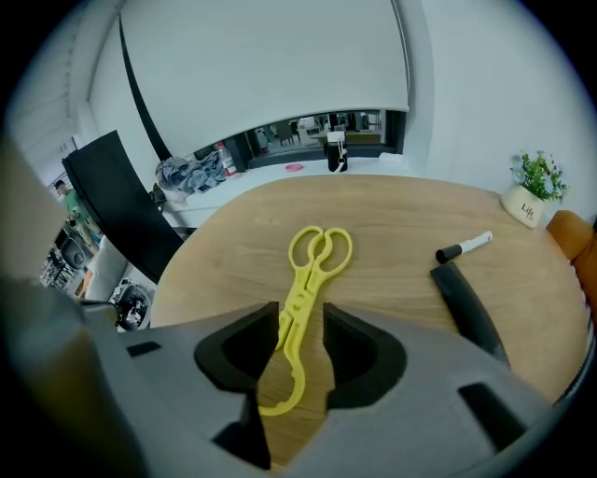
Prompt: How far from the camera would you say pixel (407, 250) is?
[A] 0.156 m
[B] 0.290 m
Response: [A] 0.156 m

Prompt: Need the farther of pixel (312, 331) and pixel (258, 249) from the camera.
[A] pixel (258, 249)
[B] pixel (312, 331)
Response: [A] pixel (258, 249)

Prompt: Give the 3D distance separating pixel (312, 331) and pixel (178, 283).
[A] 0.424 m
[B] 0.118 m
[C] 0.803 m
[D] 0.224 m
Response: [D] 0.224 m

Prompt: what is the distance from camera to pixel (193, 205) minus the distance to pixel (178, 283)
[A] 0.975 m
[B] 0.436 m
[C] 0.652 m
Response: [C] 0.652 m

Prompt: what is distance of pixel (422, 302) to the camera
[A] 0.108 m
[B] 0.205 m
Response: [A] 0.108 m

Prompt: how far away is pixel (193, 205) from pixel (258, 249)
[A] 0.481 m
[B] 0.243 m
[C] 1.888 m
[D] 0.953 m
Response: [D] 0.953 m

